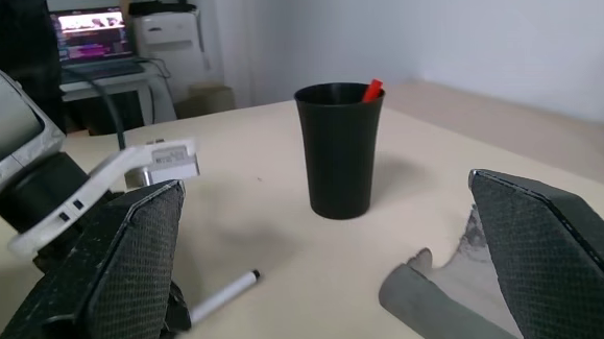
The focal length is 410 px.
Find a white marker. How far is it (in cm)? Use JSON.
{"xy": [239, 287], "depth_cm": 30.7}
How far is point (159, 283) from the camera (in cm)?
8.0
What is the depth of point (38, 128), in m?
0.230
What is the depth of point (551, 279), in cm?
7.1
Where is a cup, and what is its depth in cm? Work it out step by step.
Pixel: (349, 162)
Opposite edges: (339, 82), (339, 219)
Span in pixels = 219 - 82 = 137 px
Physical span ≈ 13.4 cm
Distance = focal length * physical span / span in pixels = 410 * 13.4 / 137 = 40.1 cm
